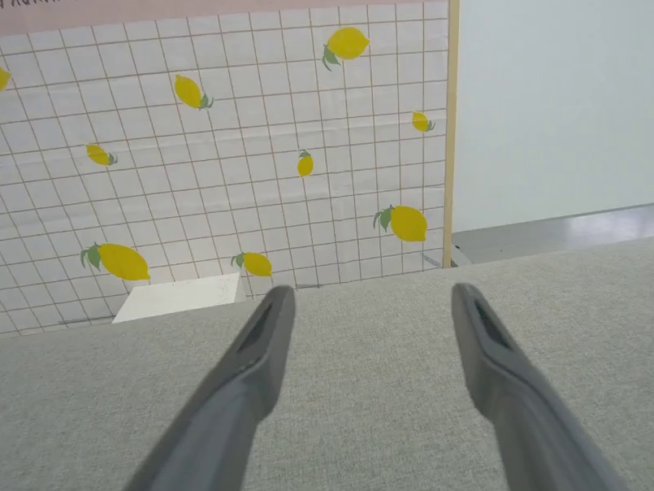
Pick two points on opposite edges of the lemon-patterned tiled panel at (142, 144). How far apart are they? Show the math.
Actual size ≈ 47.9 cm
Edge pixels: (127, 22), (160, 282)
Apparent size = √((160 − 127)² + (282 − 22)²) = 262 px
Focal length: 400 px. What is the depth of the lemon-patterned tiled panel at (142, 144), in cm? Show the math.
Depth = focal length × actual size ÷ apparent size = 400 × 47.9 ÷ 262 = 73.1 cm
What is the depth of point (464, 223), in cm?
112.9
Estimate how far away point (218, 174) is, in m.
0.767
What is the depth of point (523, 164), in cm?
107.7
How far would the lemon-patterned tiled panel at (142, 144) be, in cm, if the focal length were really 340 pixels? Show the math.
Depth = focal length × actual size ÷ apparent size = 340 × 47.9 ÷ 262 = 62.2 cm
